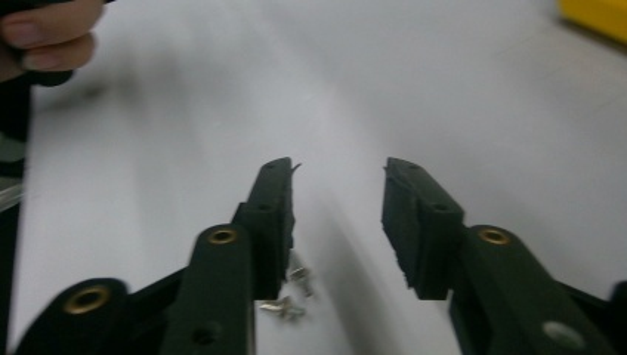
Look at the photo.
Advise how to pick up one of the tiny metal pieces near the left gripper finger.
Line up the fingertips on either side of a single piece and close them gently so it doesn't slip or roll away.
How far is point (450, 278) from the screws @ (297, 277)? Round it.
roughly 7 centimetres
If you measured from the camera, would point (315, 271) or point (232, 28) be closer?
point (315, 271)
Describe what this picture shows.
Two black gripper fingers reach over a white surface with a few small metal screws near the left finger, part of a person's hand at the upper left and a yellow object at the upper right corner.
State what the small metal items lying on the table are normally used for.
Fastening parts together
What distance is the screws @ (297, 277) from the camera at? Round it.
roughly 13 centimetres
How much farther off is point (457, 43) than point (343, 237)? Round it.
roughly 6 centimetres
